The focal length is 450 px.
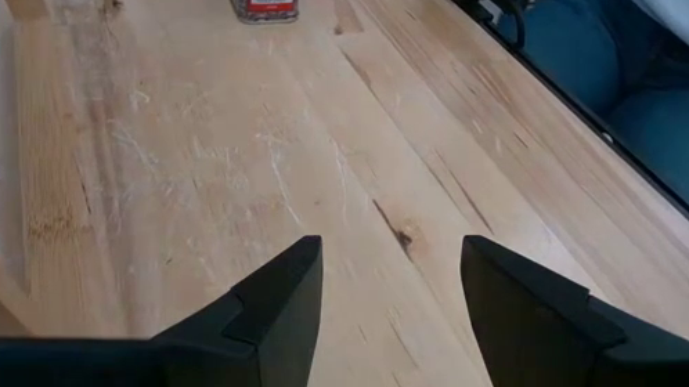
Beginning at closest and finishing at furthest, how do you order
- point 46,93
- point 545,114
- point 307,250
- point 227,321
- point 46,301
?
point 227,321 < point 307,250 < point 46,301 < point 46,93 < point 545,114

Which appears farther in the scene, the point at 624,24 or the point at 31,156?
the point at 624,24

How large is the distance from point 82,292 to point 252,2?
235mm

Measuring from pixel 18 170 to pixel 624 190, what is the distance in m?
0.365

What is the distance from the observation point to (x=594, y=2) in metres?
0.652

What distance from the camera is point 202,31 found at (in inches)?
12.82

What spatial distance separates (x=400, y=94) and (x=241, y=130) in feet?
0.390

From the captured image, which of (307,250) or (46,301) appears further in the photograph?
(46,301)

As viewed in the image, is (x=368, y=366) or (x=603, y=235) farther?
(x=603, y=235)

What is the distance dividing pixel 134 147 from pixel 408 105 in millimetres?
179

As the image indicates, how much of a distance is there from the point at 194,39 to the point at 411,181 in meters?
0.188

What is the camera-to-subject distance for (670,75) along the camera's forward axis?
1.905 ft

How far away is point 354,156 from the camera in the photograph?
27.5 centimetres

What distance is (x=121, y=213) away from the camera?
223 millimetres

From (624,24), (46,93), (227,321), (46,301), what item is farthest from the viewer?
(624,24)

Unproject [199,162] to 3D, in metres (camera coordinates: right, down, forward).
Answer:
(-0.082, -0.018, 0.251)

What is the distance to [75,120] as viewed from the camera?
25.3 cm

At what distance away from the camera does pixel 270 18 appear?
348mm

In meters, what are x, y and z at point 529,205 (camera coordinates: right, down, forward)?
(0.114, 0.007, 0.277)

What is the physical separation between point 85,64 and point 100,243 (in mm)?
138

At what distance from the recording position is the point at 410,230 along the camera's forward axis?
249mm

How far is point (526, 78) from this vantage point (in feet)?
1.192

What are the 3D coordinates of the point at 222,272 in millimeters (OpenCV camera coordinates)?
(-58, 38, 214)
